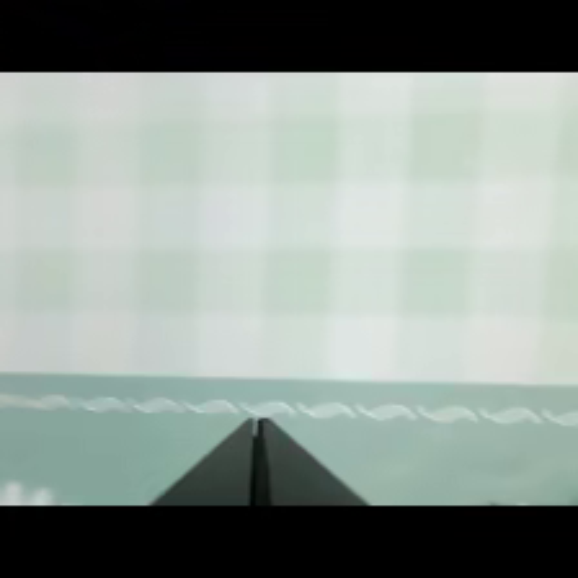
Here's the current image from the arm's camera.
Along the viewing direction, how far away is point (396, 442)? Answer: 14.4 inches
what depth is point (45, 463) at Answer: 15.7 inches
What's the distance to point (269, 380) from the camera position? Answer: 14.8 inches
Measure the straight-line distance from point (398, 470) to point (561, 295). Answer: 5.6 inches
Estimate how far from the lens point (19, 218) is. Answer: 15.4 inches
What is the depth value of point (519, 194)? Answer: 13.6 inches
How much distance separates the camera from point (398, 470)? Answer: 14.5 inches
